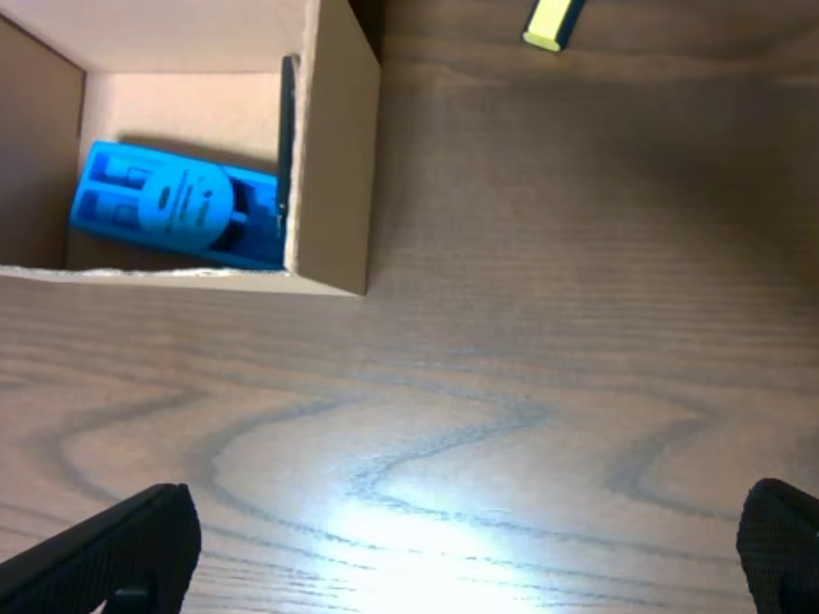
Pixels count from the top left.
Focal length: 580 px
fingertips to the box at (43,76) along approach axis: 27 cm
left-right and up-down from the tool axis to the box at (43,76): left: 24 cm, then up: 6 cm
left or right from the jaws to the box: left
